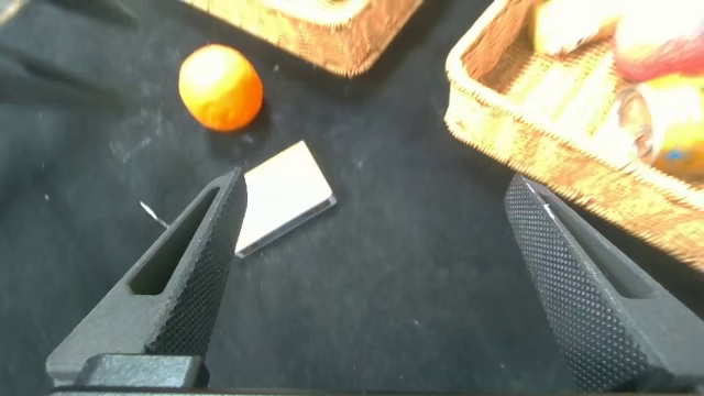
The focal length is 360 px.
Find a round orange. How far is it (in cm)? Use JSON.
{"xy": [221, 89], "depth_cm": 31.0}
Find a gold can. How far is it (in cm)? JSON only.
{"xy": [658, 105], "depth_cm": 20.7}
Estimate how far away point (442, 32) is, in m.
0.350
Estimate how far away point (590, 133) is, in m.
0.274
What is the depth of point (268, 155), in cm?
34.4
